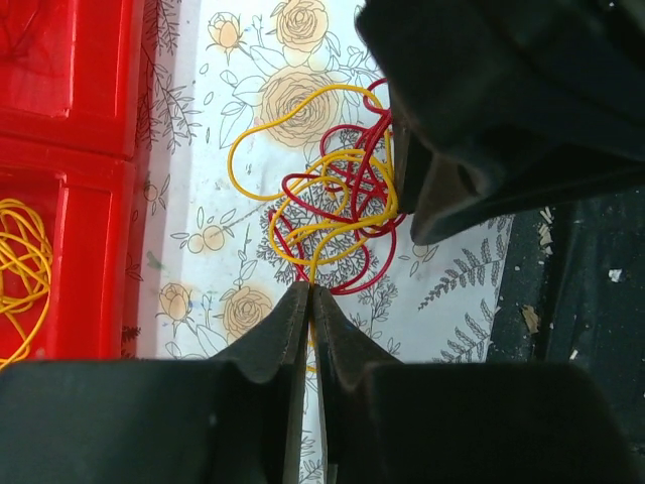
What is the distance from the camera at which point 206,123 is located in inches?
7.91

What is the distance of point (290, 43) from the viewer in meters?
0.194

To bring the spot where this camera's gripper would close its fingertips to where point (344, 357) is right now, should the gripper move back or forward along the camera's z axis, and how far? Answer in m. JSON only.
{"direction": "back", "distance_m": 0.069}

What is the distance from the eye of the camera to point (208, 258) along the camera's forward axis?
0.201 metres

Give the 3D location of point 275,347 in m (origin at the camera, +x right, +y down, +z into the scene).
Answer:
(-0.008, 0.022, 0.086)

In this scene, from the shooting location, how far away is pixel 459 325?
183 millimetres

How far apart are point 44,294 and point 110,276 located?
0.062 m

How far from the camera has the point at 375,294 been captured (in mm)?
188

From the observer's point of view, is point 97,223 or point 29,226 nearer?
point 97,223

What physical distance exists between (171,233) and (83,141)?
6.0cm

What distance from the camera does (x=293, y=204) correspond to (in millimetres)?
194

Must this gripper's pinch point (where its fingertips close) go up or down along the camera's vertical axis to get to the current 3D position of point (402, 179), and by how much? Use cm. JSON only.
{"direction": "up", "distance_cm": 4.0}

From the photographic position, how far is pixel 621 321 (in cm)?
17.7

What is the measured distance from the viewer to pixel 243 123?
198 millimetres

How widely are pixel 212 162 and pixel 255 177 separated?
0.024m

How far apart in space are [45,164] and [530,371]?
180 mm

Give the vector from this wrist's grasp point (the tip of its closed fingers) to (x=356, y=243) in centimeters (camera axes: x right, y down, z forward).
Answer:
(2.1, -1.9, 4.0)

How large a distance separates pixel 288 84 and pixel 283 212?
63 mm

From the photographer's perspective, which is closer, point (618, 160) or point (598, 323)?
point (618, 160)

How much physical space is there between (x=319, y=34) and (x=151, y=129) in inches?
3.87

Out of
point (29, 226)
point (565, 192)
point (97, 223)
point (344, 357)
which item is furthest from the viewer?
point (29, 226)

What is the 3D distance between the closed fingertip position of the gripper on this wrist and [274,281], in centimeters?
5.0

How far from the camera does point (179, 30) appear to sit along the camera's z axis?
203 millimetres

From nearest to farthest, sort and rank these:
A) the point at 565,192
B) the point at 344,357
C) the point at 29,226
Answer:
the point at 344,357 < the point at 565,192 < the point at 29,226

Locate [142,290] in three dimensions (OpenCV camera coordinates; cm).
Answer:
(-9.0, 2.4, 20.6)

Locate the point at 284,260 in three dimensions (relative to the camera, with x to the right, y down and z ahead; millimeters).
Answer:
(-15, 7, 195)

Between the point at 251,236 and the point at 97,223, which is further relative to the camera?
the point at 251,236
